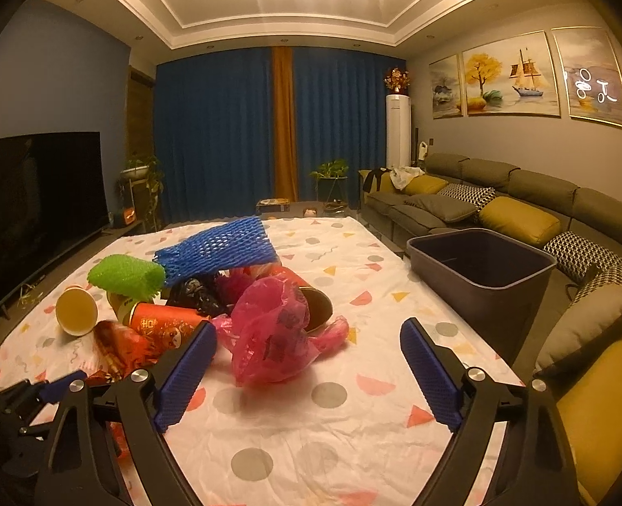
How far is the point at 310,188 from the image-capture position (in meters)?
3.365

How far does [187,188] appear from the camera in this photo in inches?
120.56

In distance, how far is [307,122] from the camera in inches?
119.53

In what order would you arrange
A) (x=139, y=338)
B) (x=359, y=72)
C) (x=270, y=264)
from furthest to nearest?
(x=359, y=72)
(x=270, y=264)
(x=139, y=338)

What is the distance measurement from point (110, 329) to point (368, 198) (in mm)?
2687

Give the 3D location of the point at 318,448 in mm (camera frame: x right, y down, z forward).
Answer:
(7, 151, 153)

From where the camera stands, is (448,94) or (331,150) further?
(331,150)

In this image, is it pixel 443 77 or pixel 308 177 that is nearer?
pixel 443 77

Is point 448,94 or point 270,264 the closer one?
point 270,264

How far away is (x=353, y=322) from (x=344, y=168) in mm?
1416

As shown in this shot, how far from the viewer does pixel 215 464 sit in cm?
13.1

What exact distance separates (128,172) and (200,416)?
2440 millimetres

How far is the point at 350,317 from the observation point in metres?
0.315

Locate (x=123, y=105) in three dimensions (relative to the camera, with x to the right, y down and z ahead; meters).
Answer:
(-2.009, -1.605, 1.799)

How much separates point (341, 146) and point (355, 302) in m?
3.273

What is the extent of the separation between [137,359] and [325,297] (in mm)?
206

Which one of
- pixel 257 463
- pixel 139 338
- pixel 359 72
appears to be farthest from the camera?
pixel 359 72

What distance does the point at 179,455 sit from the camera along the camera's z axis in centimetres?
13.1

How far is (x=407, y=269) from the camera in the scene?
0.435 metres

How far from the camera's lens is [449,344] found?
9.93 inches

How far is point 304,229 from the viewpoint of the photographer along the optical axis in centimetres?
64.8

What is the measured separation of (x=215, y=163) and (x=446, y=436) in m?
3.456

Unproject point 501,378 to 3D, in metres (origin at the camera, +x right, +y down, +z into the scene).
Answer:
(0.205, 0.132, 0.187)
